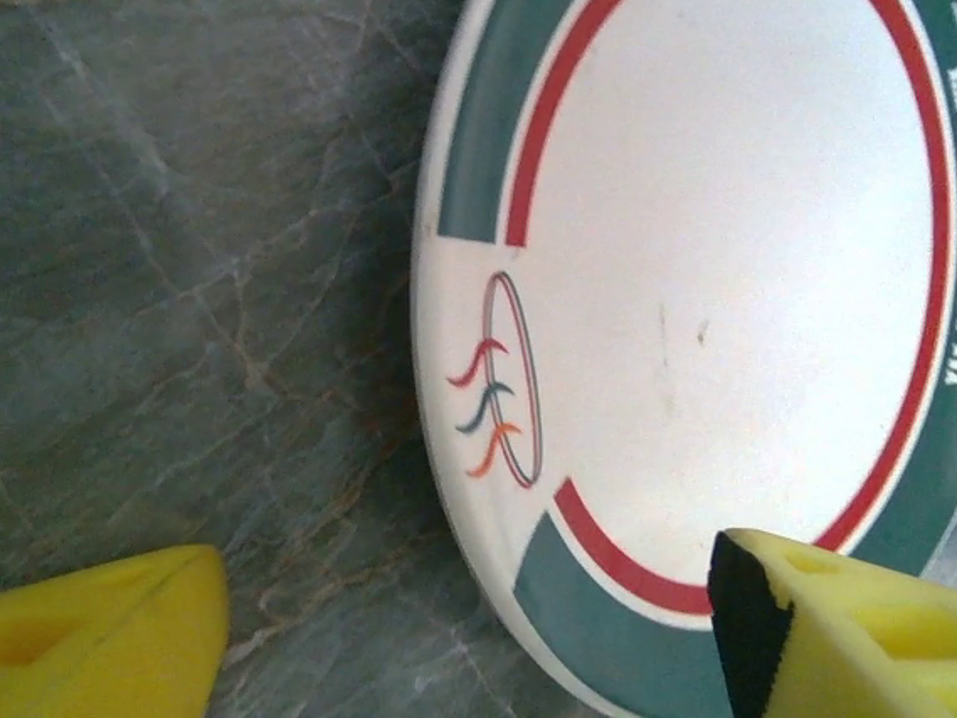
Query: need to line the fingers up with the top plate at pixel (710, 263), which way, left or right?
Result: The answer is right.
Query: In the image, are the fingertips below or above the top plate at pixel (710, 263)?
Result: The fingertips appear below the top plate at pixel (710, 263) in the image.
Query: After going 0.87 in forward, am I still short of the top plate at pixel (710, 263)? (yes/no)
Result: Yes.
